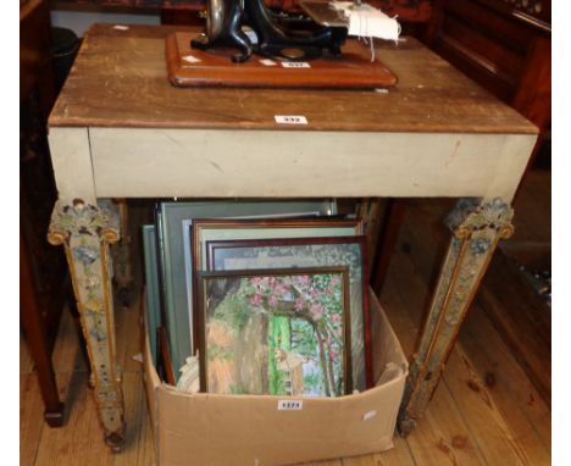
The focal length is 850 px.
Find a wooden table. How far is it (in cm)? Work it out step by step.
Pixel: (276, 160)
Endpoints: (53, 160), (517, 175)
Span in the image = √((517 − 53)² + (175 − 160)²) = 464 px
Real span ≈ 72.3 cm
Depth = focal length × real span / span in the image = 850 × 72.3 / 464 = 132.4 cm
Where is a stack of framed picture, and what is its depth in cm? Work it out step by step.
Pixel: (260, 295)
Endpoints: (145, 256), (367, 334)
Span in the image = √((367 − 145)² + (334 − 256)²) = 235 px
Real span ≈ 44.0 cm
Depth = focal length × real span / span in the image = 850 × 44.0 / 235 = 159.1 cm
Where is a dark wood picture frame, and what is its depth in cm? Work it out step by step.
Pixel: (258, 226)
Endpoints: (192, 258), (359, 220)
Span in the image = √((359 − 192)² + (258 − 220)²) = 171 px
Real span ≈ 32.1 cm
Depth = focal length × real span / span in the image = 850 × 32.1 / 171 = 159.6 cm
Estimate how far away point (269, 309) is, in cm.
157.6
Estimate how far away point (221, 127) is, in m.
1.25
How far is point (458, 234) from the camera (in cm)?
143.1
